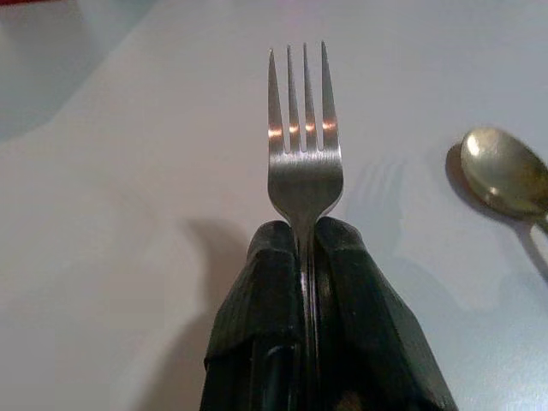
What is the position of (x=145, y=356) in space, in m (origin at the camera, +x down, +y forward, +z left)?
(0.053, 0.120, 0.046)

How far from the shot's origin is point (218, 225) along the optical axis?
0.158m

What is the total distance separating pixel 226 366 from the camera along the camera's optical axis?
6.1cm

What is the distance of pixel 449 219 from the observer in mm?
153

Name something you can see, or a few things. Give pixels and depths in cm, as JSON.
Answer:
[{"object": "steel fork", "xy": [305, 175], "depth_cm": 11.3}, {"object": "spoon", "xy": [505, 175], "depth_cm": 16.3}]

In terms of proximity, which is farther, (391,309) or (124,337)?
(124,337)

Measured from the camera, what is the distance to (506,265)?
0.134 meters

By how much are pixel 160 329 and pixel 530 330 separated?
5.05 inches

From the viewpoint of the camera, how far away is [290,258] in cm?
7.7

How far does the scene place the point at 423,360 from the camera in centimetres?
6.0

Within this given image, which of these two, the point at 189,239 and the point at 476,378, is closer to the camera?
the point at 476,378

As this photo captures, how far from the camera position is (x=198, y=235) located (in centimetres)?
15.6

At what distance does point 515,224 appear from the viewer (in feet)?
0.484

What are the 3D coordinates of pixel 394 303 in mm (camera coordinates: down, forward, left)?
(19, 66, -22)

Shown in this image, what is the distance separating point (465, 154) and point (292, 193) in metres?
0.114

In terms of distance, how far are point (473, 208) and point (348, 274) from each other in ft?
0.376

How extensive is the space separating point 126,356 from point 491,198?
16.4 centimetres

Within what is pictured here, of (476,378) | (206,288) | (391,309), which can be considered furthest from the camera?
(206,288)
